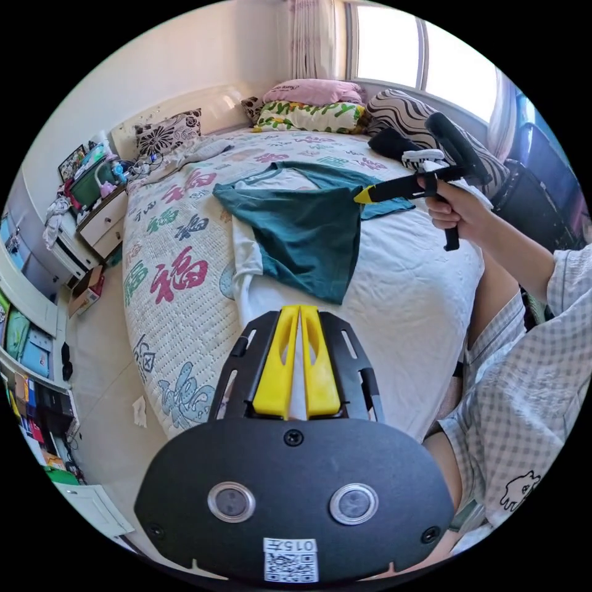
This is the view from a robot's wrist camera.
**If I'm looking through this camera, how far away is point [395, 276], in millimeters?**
Point [395, 276] sits about 260 mm away.

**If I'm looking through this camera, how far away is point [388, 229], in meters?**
It's roughly 0.320 m from the lens.

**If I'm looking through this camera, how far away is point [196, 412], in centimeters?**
It's 16.1 cm away.

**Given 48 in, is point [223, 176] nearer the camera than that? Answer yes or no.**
Yes.

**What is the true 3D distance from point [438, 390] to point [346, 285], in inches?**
I get 7.9 in.

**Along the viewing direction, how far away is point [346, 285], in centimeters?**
The depth is 24.7 cm.

